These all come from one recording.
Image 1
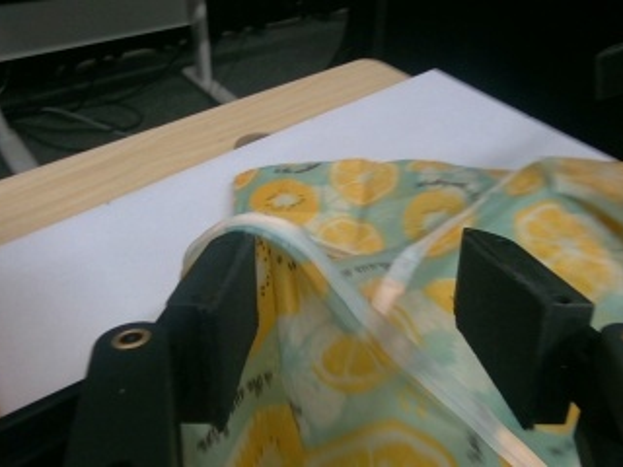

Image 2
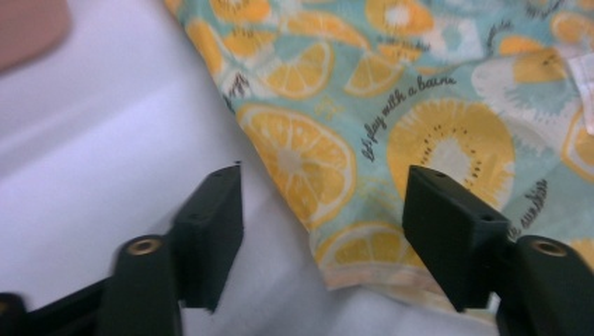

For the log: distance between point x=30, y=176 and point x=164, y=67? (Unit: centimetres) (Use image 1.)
174.2
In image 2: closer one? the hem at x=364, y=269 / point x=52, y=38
hem at x=364, y=269
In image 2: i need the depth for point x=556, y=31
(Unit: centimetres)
20.6
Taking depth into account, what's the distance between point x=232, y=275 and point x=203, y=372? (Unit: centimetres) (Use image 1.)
1.9
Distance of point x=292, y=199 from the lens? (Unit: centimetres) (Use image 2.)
10.6
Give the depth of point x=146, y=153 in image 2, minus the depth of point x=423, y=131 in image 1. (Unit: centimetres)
-28.8
